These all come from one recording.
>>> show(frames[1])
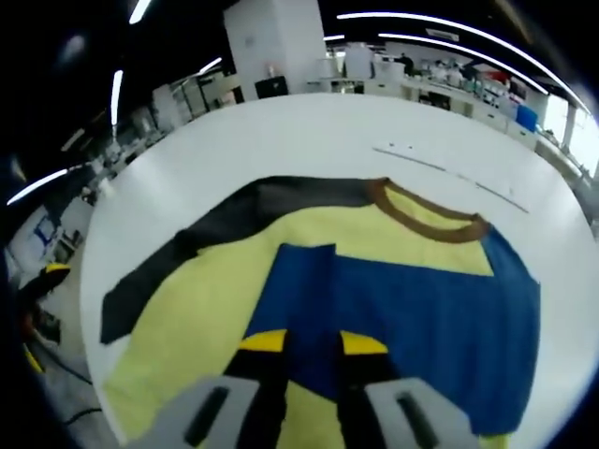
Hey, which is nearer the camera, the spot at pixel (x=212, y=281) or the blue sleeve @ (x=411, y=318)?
blue sleeve @ (x=411, y=318)

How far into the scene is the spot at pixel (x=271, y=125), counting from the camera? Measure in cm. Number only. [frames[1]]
47.4

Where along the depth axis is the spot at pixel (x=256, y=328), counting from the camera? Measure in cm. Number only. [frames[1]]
13.2

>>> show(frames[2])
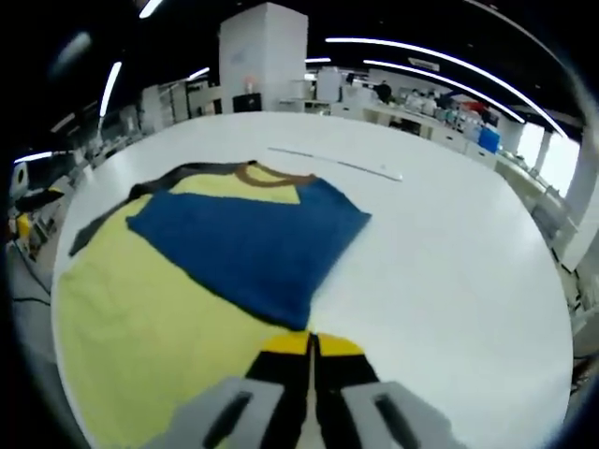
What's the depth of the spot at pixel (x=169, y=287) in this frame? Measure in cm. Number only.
14.3

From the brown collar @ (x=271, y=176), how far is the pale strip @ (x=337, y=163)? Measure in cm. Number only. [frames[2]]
12.5

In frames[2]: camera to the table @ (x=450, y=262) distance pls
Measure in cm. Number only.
16.9

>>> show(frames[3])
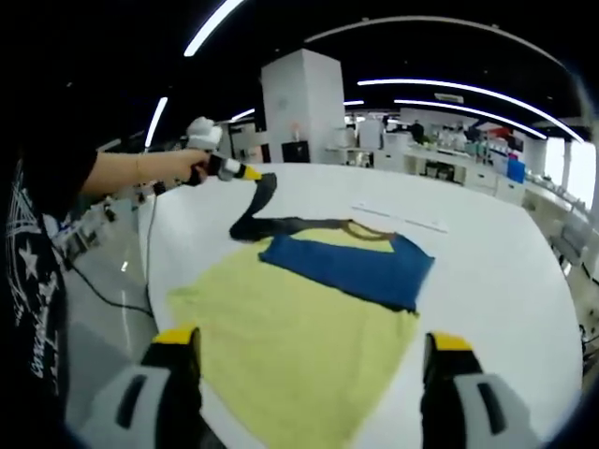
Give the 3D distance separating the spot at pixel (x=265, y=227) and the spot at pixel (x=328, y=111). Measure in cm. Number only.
327.3

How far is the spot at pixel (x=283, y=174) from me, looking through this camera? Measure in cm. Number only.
113.1

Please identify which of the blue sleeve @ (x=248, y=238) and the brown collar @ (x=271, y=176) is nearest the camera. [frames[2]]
blue sleeve

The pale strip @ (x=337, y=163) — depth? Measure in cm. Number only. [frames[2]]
33.5

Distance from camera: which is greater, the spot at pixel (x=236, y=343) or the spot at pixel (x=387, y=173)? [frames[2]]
spot at pixel (x=387, y=173)

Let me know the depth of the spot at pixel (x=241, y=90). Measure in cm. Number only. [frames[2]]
223.4

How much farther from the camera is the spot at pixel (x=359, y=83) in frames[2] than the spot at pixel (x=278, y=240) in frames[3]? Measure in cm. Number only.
388.4

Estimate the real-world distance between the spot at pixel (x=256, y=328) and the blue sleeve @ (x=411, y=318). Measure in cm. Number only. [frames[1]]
11.2

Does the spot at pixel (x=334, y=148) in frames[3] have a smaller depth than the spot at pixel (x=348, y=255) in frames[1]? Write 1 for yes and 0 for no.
0

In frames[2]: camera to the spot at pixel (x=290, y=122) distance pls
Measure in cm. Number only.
67.3

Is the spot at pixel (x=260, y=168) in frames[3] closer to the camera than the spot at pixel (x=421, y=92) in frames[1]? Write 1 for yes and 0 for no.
1

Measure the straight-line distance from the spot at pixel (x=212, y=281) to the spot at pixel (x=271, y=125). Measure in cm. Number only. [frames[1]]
47.4

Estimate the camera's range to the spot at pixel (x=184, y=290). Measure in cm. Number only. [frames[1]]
16.1

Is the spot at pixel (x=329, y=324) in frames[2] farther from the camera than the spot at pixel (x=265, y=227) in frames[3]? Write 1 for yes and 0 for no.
0

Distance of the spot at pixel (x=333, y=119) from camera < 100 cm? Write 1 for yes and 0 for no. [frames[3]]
0

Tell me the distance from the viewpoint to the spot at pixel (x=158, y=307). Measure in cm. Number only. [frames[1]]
14.8

